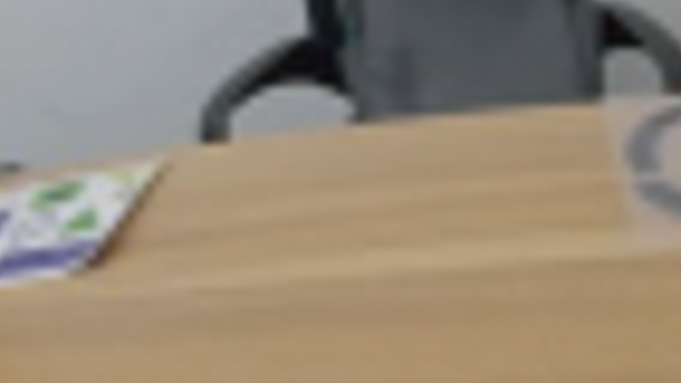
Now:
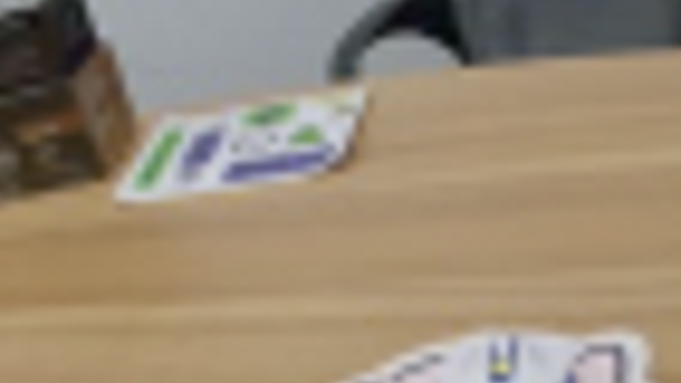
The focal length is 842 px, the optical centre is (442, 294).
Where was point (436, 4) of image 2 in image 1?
[326, 50]
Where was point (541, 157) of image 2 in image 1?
[320, 256]
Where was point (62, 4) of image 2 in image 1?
out of view
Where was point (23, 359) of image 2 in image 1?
out of view
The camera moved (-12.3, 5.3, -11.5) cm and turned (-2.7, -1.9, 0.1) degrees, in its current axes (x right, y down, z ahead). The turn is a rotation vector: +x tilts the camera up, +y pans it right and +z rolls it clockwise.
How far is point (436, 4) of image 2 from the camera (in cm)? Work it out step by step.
Same point in image 1: (326, 50)
Lens distortion: too large to triangulate
Depth by eye ≈ 130.0 cm
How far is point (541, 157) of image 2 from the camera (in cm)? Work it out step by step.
Same point in image 1: (320, 256)
Lens distortion: small
With the camera's turn undone = (320, 256) rotated by (2.7, 1.9, -0.1) degrees = (348, 217)
Disparity in x = 348 - 541 = -193 px
Pixels from centre = 348 - 442 = -94 px
Depth = (focal length · move right - pixels from centre · move ahead) / disparity = (842 · (-12.3) - (-94) · (-11.5)) / (-193) = (-10356.6 - 1081) / (-193) = -11437.6 / (-193) = 59.3 cm
